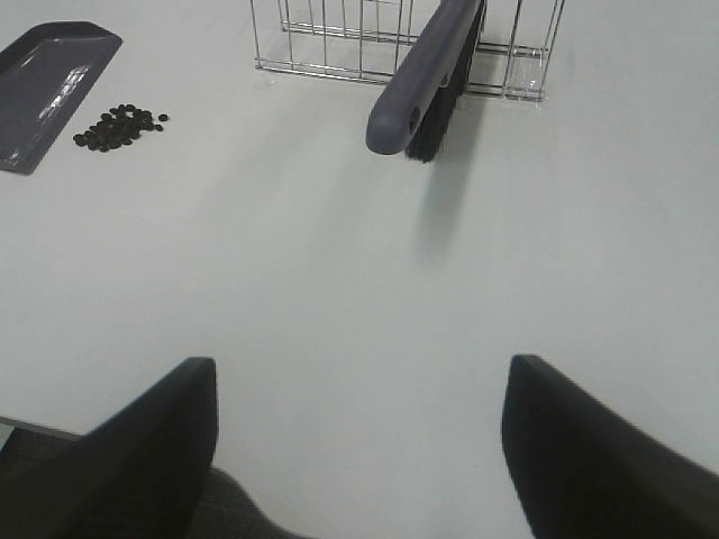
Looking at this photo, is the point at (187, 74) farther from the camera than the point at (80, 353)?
yes
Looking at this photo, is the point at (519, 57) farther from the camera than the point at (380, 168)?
yes
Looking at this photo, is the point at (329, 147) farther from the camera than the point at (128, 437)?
yes
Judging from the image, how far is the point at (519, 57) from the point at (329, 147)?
The distance from the point at (519, 57) to the point at (329, 147) is 24 centimeters.
